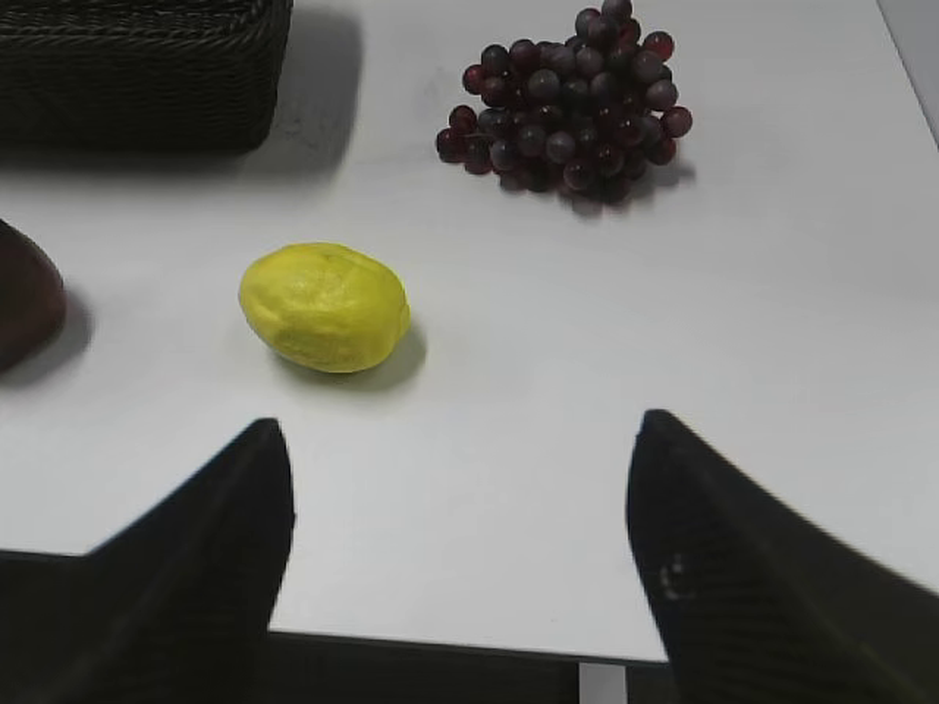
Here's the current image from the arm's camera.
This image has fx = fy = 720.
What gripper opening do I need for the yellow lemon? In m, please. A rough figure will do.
0.09m

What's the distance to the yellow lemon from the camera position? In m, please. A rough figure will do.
Looks like 0.36m.

